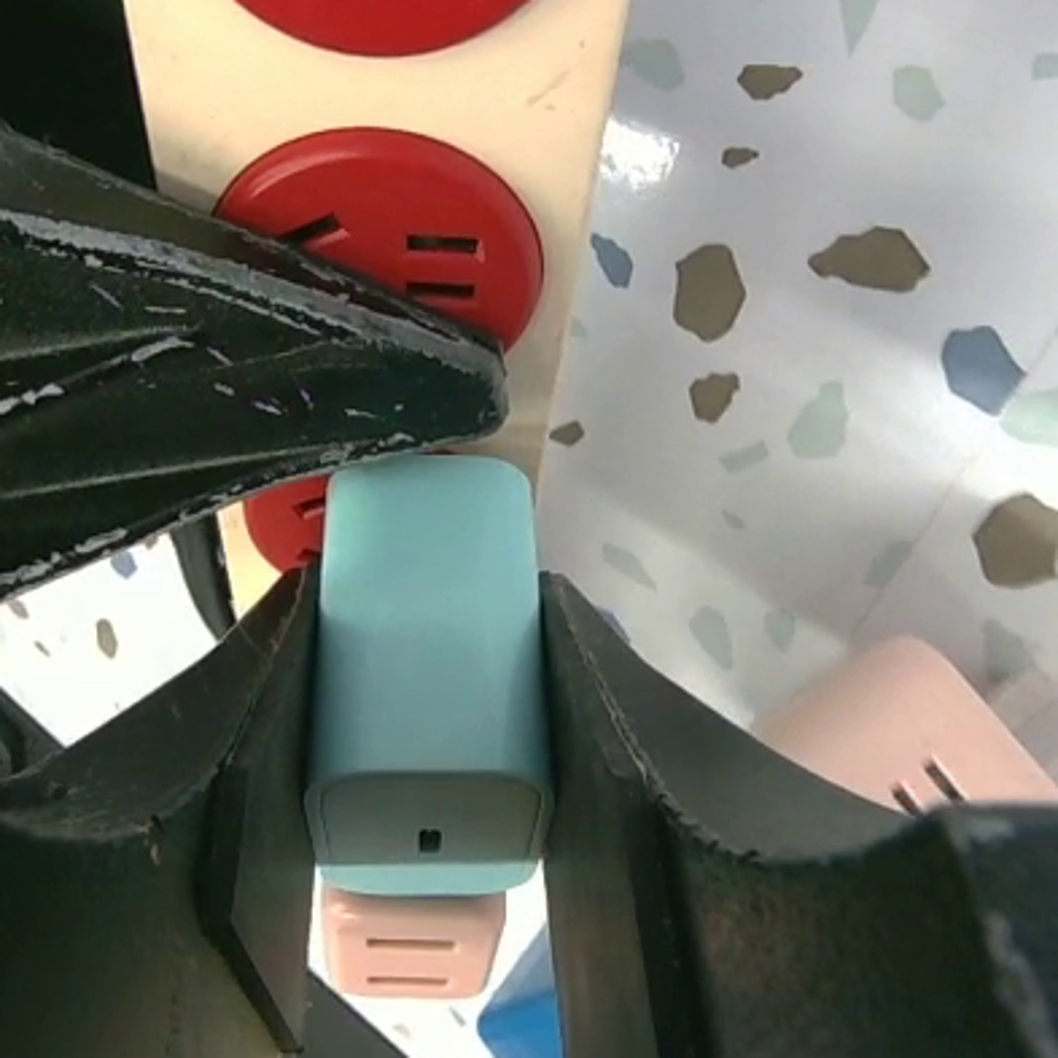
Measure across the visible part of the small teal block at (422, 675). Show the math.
True span ≈ 2.2 cm
Endpoints: (316, 675), (542, 675)
Span in the image = 542 − 316 = 226 px
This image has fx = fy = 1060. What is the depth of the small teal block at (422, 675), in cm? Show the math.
Depth = focal length × true span / span in the image = 1060 × 2.2 / 226 = 10.3 cm
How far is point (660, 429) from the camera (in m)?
0.220
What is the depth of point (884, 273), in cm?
18.1
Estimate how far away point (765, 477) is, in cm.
21.1
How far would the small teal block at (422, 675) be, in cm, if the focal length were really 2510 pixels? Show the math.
Depth = focal length × true span / span in the image = 2510 × 2.2 / 226 = 24.4 cm
